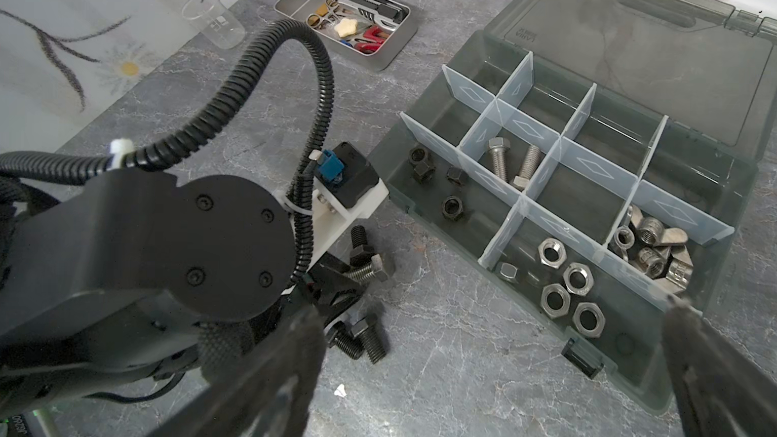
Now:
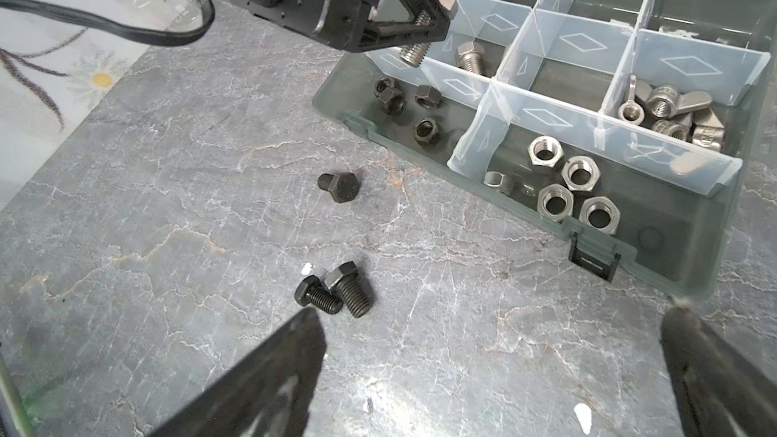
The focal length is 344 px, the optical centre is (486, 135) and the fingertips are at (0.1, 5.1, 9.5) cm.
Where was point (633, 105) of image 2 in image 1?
[627, 230]
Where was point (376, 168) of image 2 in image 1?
[402, 229]
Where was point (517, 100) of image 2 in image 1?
[537, 211]
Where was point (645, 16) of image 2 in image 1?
[647, 163]
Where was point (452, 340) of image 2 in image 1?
[456, 399]
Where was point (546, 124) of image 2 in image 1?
[556, 231]
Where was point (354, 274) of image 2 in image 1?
[375, 324]
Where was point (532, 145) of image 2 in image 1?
[542, 244]
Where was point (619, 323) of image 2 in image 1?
[592, 409]
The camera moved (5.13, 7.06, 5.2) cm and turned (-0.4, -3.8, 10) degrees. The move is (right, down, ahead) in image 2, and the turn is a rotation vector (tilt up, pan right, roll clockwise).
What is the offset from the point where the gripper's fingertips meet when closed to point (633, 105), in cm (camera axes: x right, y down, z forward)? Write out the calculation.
Same point in image 1: (627, 230)
Lens distortion: small, but non-square pixels can throw off triangulation
Depth ≈ 24.0 cm
Right of the camera = (x - centre x) · depth / focal length = (633 - 486) · 24.0 / 344 = 10.3 cm
Down from the camera = (y - centre y) · depth / focal length = (105 - 135) · 24.0 / 344 = -2.1 cm
From the fingertips = (right, down, depth) - fingertips = (10.3, -2.1, 24.0) - (0.1, 5.1, 9.5) = (10.2, -7.2, 14.5) cm
Would closing now pinch that exact spot? no
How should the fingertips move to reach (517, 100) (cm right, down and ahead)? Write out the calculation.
Same point in image 1: (537, 211)
Lens distortion: small, but non-square pixels can throw off triangulation
Depth ≈ 23.4 cm
Right of the camera ≈ 2.1 cm
Down from the camera ≈ -2.2 cm
From the fingertips = (right, down, depth) - fingertips = (2.1, -2.2, 23.4) - (0.1, 5.1, 9.5) = (2.0, -7.3, 13.9) cm
Would closing now pinch that exact spot? no
